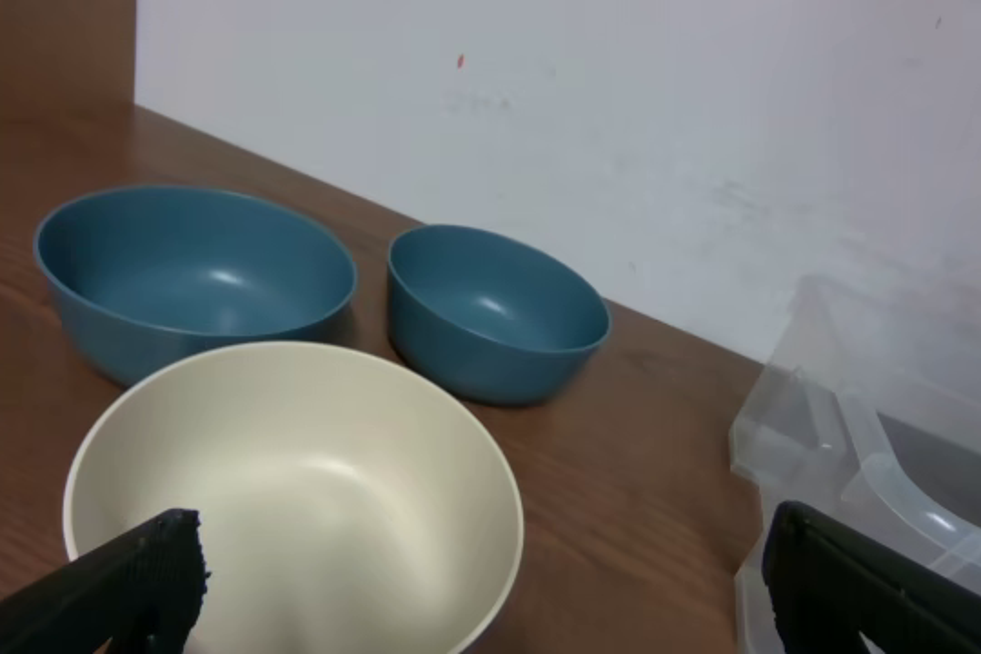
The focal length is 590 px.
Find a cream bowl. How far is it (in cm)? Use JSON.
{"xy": [336, 469], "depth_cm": 30.5}
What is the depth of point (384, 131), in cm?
61.6
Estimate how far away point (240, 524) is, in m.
0.268
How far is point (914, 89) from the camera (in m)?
0.480
